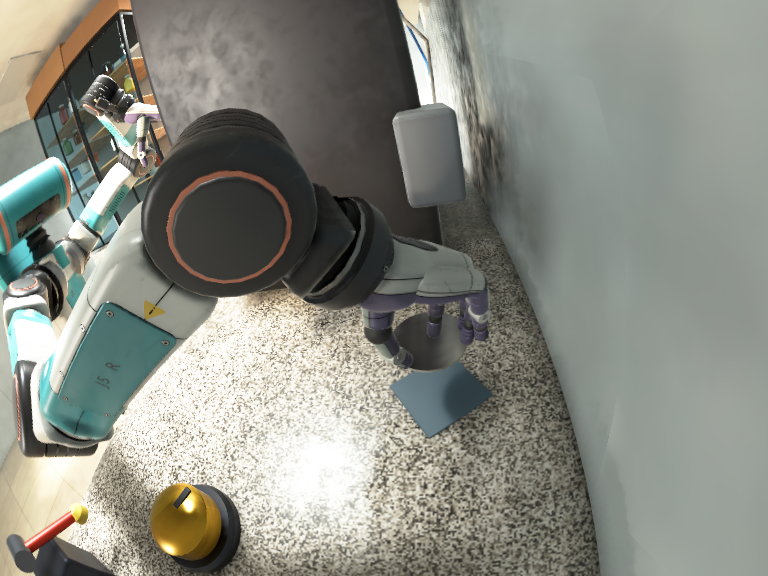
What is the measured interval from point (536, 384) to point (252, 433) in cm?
35.8

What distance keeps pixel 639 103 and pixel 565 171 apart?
0.13 m

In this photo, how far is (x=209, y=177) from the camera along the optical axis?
0.08m

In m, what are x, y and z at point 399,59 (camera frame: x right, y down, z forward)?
(0.021, -0.304, 0.331)

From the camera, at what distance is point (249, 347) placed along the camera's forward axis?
1.586 ft

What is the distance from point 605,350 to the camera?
0.20 meters

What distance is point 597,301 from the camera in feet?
0.68

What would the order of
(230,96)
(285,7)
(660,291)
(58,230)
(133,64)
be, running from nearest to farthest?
(660,291)
(285,7)
(230,96)
(133,64)
(58,230)

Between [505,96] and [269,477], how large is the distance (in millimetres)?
570

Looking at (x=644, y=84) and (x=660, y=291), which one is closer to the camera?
(x=644, y=84)

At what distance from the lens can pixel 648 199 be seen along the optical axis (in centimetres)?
12.3

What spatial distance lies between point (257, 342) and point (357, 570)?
1.270 feet

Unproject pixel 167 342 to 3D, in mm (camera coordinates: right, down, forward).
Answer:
(-104, 26, 122)

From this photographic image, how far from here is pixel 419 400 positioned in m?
0.34

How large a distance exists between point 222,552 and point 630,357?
1.323 ft

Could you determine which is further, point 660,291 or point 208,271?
point 660,291

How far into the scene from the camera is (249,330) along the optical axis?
0.52 meters

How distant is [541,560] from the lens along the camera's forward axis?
0.17 m

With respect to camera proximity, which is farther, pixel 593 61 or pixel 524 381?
pixel 524 381

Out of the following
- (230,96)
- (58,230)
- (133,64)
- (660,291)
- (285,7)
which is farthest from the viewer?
(58,230)

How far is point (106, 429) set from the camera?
0.454 ft

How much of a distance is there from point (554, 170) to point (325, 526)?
41.8 cm

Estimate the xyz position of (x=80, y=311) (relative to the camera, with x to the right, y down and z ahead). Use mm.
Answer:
(-143, 11, 94)
